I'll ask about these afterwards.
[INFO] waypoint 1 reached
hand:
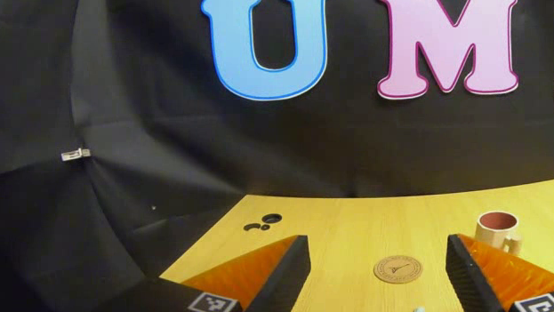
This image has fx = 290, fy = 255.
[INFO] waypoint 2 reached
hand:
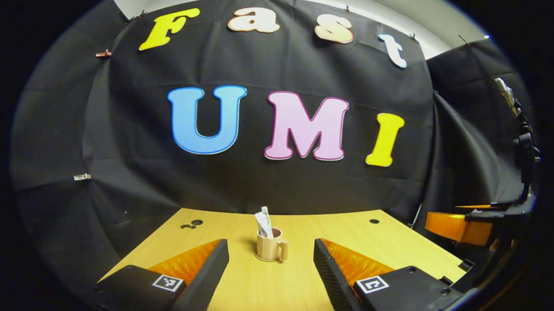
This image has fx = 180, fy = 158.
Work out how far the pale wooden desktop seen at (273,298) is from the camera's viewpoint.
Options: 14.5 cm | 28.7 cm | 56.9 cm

28.7 cm

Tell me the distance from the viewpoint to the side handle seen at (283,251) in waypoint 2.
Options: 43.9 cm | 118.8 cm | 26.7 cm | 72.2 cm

43.9 cm

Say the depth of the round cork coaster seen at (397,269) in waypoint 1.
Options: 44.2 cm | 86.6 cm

44.2 cm

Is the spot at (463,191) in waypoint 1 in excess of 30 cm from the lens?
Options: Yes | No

Yes

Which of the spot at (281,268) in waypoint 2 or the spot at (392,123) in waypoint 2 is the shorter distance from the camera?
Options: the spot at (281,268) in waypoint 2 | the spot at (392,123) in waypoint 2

the spot at (281,268) in waypoint 2

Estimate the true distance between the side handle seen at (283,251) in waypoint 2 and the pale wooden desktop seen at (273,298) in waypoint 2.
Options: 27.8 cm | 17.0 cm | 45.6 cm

17.0 cm

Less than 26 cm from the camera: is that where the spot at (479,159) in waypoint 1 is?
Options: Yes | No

No

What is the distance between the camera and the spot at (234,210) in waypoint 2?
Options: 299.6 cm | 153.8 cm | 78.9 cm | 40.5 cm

78.9 cm

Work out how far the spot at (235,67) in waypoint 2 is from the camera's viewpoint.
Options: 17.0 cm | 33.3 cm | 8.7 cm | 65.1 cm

65.1 cm

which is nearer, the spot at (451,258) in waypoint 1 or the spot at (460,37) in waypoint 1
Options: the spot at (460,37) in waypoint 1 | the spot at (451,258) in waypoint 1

the spot at (451,258) in waypoint 1

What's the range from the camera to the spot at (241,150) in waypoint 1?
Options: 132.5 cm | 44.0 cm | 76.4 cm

76.4 cm

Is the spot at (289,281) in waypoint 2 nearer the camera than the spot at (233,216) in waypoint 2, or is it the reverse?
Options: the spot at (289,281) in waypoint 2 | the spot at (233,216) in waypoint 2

the spot at (289,281) in waypoint 2

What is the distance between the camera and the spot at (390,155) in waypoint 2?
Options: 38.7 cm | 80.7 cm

80.7 cm

